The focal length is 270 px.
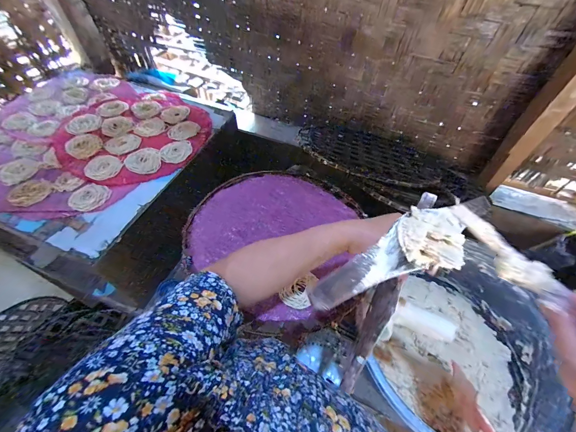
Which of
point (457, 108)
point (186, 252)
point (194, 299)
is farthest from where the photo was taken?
point (457, 108)

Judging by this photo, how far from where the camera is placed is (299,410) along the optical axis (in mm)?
274

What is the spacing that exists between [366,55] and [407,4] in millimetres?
144

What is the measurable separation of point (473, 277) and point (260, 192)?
0.57 m

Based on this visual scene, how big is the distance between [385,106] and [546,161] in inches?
18.34

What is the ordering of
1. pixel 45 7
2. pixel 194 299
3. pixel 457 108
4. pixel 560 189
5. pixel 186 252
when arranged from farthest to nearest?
pixel 45 7, pixel 560 189, pixel 457 108, pixel 186 252, pixel 194 299

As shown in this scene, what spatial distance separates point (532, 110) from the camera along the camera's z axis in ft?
2.12

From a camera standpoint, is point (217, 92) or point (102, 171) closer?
point (102, 171)

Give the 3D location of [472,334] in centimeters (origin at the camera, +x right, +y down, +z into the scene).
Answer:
(39.3, 25.2, 58.0)

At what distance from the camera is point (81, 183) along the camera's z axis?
592mm

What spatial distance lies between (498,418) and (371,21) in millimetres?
878

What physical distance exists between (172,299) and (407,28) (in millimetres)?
745

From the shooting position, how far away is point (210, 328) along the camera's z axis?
28.1 cm

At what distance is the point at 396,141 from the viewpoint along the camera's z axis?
2.839 ft

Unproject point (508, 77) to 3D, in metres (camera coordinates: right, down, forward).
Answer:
(0.513, -0.321, 0.634)

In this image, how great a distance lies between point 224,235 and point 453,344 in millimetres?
522

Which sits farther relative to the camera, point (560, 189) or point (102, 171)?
point (560, 189)

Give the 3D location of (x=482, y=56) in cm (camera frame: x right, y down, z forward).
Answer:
(44.3, -36.3, 62.0)

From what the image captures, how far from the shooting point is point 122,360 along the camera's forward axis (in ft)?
0.68

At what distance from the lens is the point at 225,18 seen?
825 mm

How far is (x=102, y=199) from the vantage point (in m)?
0.57

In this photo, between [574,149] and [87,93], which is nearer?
[574,149]

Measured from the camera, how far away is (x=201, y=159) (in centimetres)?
67.2
